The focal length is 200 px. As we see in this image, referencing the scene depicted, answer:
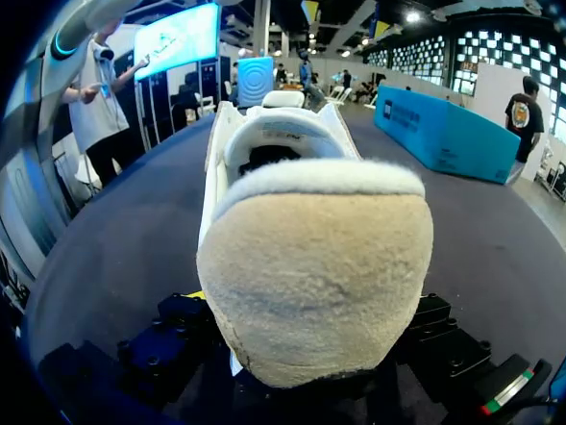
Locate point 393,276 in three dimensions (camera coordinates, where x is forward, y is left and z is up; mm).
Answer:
(41, -26, -15)

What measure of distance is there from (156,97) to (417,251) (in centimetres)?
314.7

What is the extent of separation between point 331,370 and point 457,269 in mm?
173

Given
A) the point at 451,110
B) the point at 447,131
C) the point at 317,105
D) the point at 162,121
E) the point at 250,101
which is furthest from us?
the point at 317,105

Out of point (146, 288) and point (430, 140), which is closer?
point (146, 288)

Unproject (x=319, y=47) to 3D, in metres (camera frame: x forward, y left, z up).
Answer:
(4.912, -1.009, 5.392)

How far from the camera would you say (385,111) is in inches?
18.70

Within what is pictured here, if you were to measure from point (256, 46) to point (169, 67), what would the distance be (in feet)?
14.560

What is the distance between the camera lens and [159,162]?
35.5 centimetres

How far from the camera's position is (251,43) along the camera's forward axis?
4469 millimetres

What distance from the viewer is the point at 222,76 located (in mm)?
3944

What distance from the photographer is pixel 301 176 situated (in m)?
0.042

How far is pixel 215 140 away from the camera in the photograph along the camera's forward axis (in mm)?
97

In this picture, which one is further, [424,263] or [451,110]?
[451,110]

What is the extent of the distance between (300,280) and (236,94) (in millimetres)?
4037

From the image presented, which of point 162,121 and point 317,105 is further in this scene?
point 317,105

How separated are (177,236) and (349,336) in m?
0.190

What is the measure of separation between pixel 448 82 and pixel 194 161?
745.0 centimetres

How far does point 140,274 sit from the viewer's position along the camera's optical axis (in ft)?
0.478

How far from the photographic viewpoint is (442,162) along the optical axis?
0.934 feet

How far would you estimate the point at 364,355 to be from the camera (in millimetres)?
45

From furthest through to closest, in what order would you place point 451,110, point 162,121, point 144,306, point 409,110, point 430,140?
point 162,121
point 409,110
point 430,140
point 451,110
point 144,306

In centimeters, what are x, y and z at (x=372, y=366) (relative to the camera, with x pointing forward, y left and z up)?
(4.8, -2.8, -5.2)
